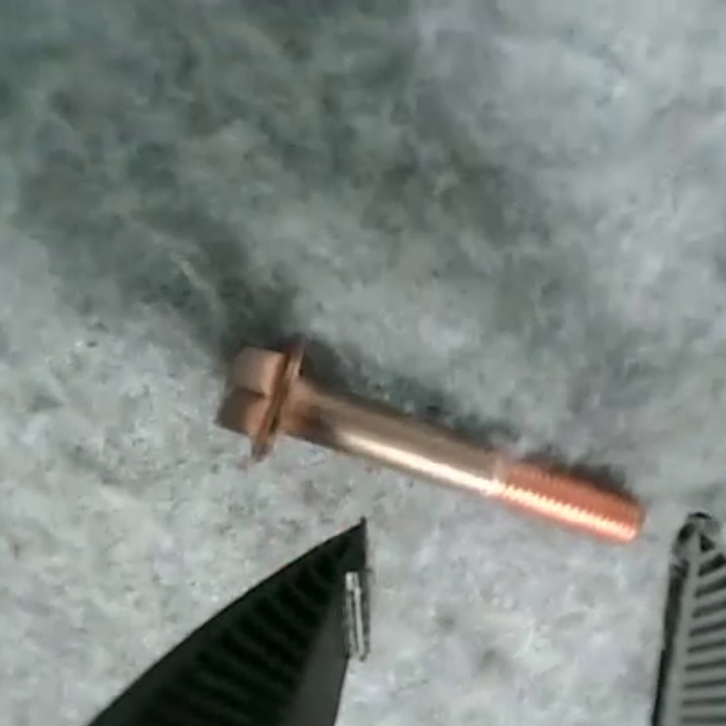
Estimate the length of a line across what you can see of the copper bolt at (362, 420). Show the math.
Real span ≈ 6.4 cm
Opposite edges: (227, 389), (585, 473)
Span in the image = √((585 − 227)² + (473 − 389)²) = 368 px
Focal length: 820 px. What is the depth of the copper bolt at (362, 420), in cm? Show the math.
Depth = focal length × real span / span in the image = 820 × 6.4 / 368 = 14.3 cm
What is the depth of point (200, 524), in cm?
14.5
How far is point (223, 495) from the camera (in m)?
0.143
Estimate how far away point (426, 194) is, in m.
0.126
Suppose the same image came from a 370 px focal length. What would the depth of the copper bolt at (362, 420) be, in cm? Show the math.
Depth = focal length × real span / span in the image = 370 × 6.4 / 368 = 6.4 cm
